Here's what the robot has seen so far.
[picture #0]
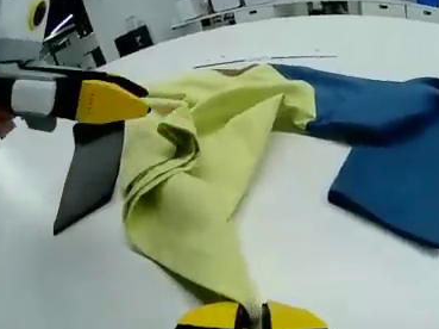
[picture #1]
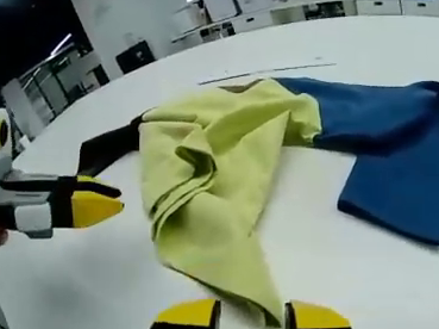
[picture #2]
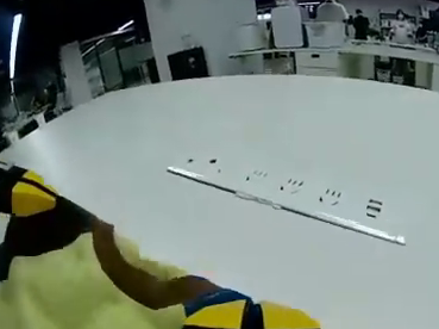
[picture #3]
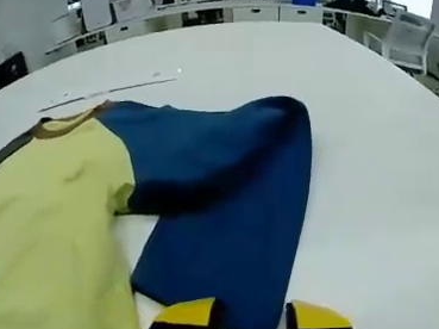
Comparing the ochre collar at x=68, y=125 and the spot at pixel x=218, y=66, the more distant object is the spot at pixel x=218, y=66.
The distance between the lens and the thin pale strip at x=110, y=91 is 39.1 cm.
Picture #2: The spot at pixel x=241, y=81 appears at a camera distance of 81.6 cm.
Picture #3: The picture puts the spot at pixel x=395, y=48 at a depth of 155.8 cm.
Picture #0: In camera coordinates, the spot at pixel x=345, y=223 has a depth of 13.6 cm.
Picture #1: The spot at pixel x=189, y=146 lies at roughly 22.7 cm from the camera.
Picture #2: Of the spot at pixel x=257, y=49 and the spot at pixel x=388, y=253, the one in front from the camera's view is the spot at pixel x=388, y=253.
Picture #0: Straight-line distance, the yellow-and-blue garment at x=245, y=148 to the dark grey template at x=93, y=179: 18.5 cm.
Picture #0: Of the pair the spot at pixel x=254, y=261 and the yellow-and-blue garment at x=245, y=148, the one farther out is the yellow-and-blue garment at x=245, y=148.
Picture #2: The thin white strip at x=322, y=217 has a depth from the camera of 20.0 cm.
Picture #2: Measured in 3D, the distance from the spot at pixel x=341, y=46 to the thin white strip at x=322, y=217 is 208.9 cm.
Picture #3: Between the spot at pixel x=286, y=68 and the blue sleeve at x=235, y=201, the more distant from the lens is the spot at pixel x=286, y=68.
